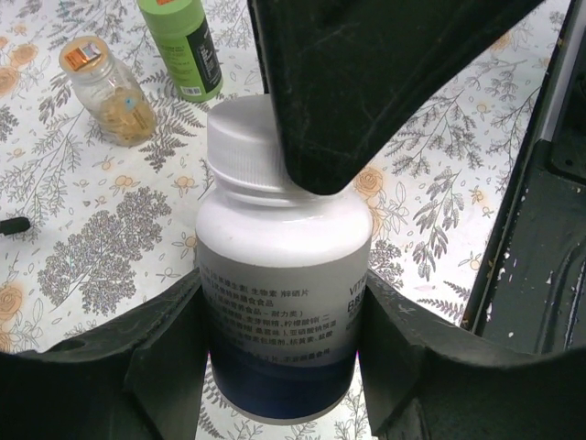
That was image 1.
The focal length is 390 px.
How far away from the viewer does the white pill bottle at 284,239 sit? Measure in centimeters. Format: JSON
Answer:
{"answer_cm": 9.3}
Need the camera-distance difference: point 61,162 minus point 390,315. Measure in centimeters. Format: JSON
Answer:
{"answer_cm": 28.8}
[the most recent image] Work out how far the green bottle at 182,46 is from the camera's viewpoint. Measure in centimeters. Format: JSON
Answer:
{"answer_cm": 33.4}
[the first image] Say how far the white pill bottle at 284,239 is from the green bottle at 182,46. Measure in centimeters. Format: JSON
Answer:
{"answer_cm": 30.0}
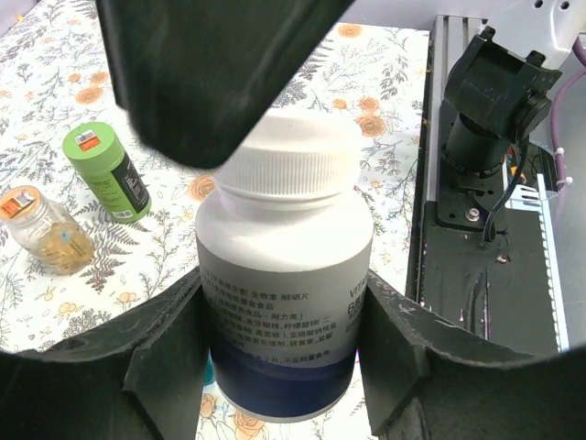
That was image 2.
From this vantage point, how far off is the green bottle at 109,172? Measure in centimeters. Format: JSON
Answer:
{"answer_cm": 37.6}
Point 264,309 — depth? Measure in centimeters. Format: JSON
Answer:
{"answer_cm": 9.8}
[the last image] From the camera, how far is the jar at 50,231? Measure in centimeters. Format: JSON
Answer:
{"answer_cm": 36.1}
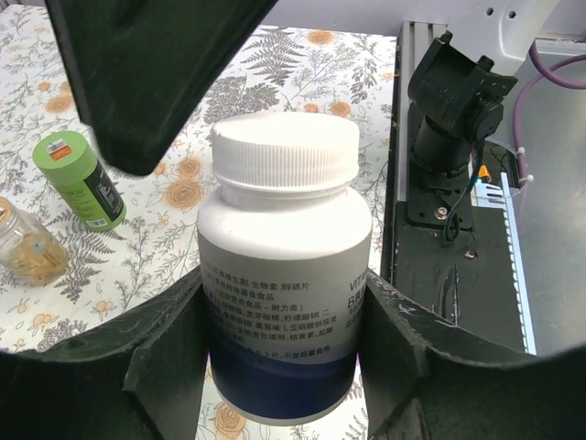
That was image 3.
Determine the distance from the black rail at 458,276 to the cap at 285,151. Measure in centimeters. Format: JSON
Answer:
{"answer_cm": 36.0}
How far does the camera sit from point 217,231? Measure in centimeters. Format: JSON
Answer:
{"answer_cm": 9.8}
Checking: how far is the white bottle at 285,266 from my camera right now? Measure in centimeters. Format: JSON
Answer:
{"answer_cm": 9.3}
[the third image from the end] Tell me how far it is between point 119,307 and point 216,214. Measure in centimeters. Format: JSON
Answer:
{"answer_cm": 27.0}
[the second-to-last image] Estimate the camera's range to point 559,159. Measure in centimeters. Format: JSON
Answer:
{"answer_cm": 45.4}
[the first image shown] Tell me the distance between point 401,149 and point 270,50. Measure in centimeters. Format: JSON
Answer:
{"answer_cm": 32.4}
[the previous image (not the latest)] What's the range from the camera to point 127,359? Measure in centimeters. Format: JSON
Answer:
{"answer_cm": 6.7}
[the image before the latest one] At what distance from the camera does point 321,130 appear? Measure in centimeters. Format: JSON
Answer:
{"answer_cm": 9.6}
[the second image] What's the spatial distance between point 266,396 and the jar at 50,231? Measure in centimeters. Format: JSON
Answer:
{"answer_cm": 33.2}
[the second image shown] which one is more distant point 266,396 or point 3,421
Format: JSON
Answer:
{"answer": "point 266,396"}
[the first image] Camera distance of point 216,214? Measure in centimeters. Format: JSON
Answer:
{"answer_cm": 9.9}
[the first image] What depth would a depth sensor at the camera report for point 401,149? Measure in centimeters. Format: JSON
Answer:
{"answer_cm": 37.1}
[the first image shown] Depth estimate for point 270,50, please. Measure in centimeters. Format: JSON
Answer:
{"answer_cm": 6.7}
